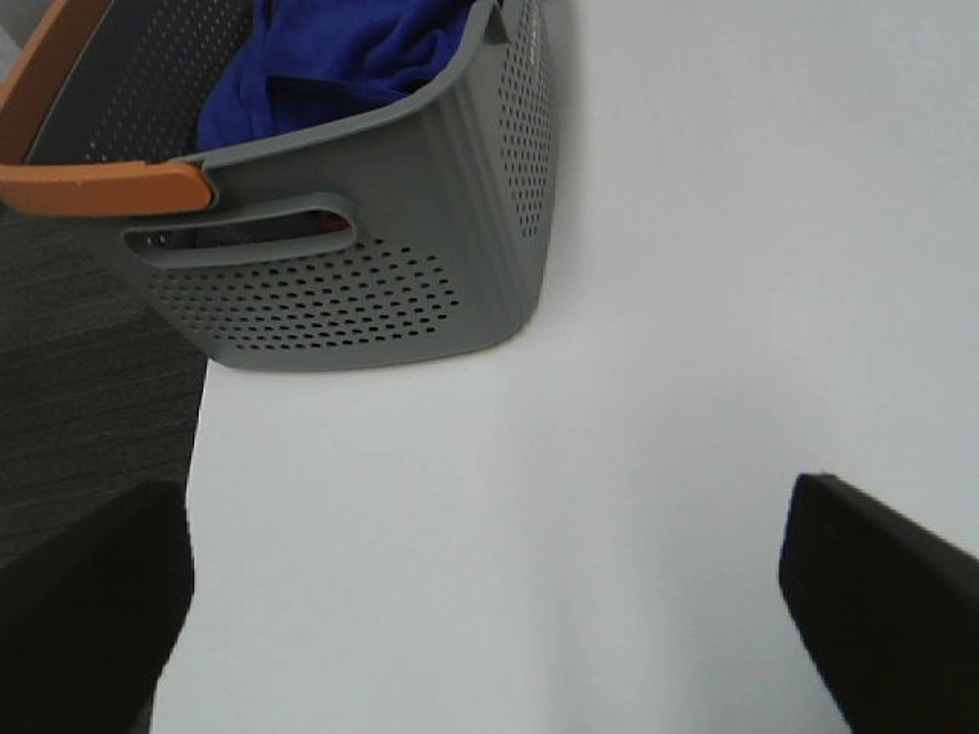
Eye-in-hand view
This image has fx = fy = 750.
How far does the camera sit from the grey perforated basket at pixel (384,230), in millimeters? No need to be exact. Tell me briefly.
Around 361 mm.
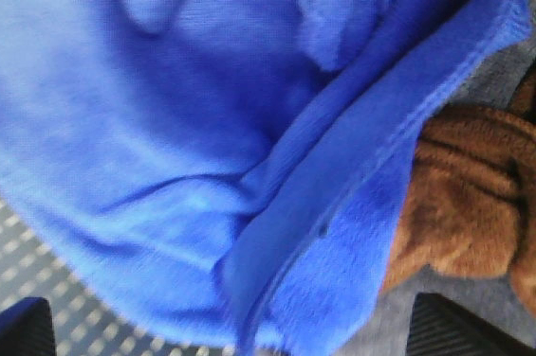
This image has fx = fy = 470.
How far does the camera sit from the brown fuzzy cloth at pixel (470,189), in millimeters? No need to be exact. Tell me briefly.
Around 162 mm.
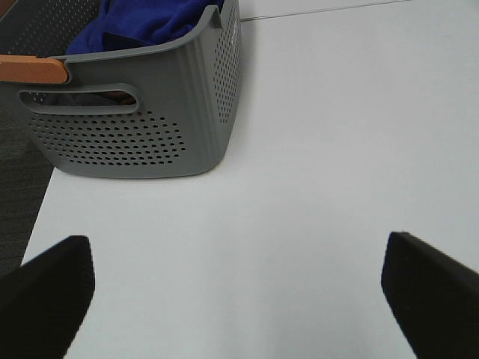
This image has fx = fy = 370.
How far does the camera sit from the grey perforated basket at pixel (150,134), in millimeters? No need to be exact. Tell me briefly.
Around 396 mm.
